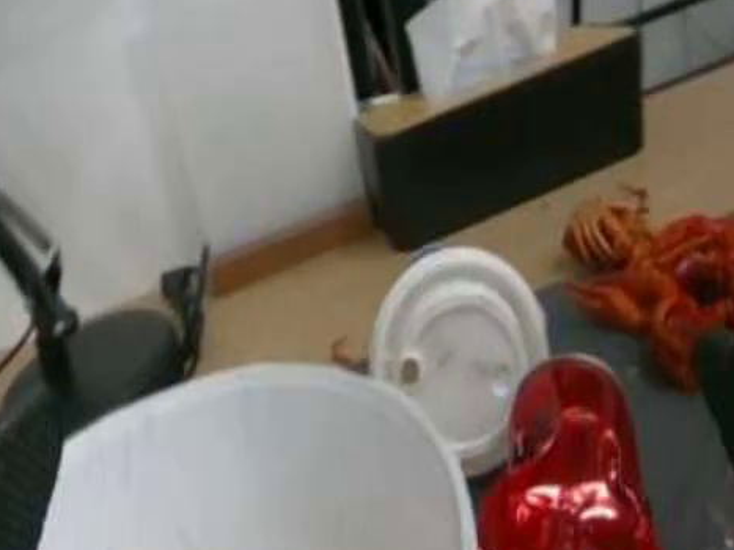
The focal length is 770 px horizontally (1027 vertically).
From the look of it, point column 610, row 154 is 68.7 centimetres from the camera.
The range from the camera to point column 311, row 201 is 74.4 centimetres.
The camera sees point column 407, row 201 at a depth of 66.8 centimetres.
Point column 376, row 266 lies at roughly 67.3 centimetres from the camera.
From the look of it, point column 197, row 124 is 72.5 centimetres from the camera.
